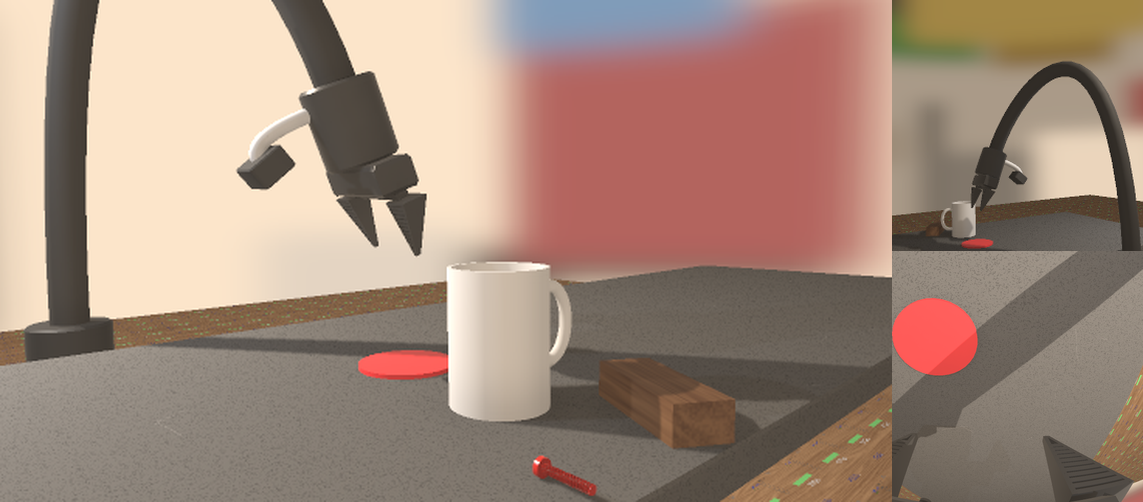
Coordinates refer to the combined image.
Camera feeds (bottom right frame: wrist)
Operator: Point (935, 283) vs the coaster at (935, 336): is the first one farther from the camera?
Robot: no
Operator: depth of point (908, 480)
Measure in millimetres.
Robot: 454mm
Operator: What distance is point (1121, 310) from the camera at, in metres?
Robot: 0.196m
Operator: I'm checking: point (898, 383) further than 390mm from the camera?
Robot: no
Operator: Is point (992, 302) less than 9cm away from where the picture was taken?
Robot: no
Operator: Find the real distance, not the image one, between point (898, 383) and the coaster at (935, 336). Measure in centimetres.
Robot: 9.1cm
